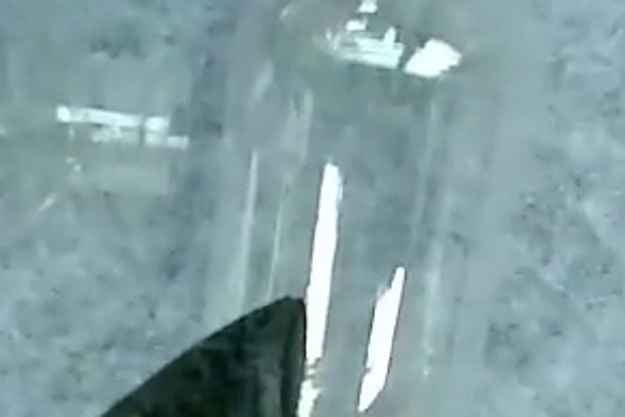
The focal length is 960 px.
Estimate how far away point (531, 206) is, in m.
0.160
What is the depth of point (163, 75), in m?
0.152
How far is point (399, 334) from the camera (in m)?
0.167
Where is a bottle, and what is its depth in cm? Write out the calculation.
Pixel: (379, 67)
Edge pixels: (217, 211), (496, 246)
Span in the image = sqrt((496 - 217)^2 + (246 - 211)^2) = 281 px
Actual span: about 4.7 cm
Distance = focal length * actual span / span in the image = 960 * 4.7 / 281 = 16.1 cm
